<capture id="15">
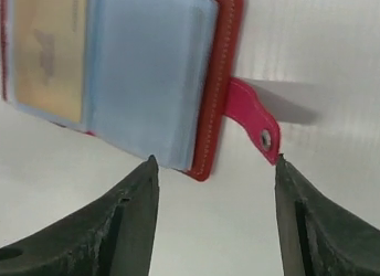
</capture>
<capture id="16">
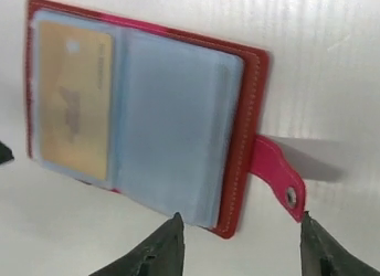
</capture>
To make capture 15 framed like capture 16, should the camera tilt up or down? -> up
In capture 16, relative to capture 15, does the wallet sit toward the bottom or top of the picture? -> bottom
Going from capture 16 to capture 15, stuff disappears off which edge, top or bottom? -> top
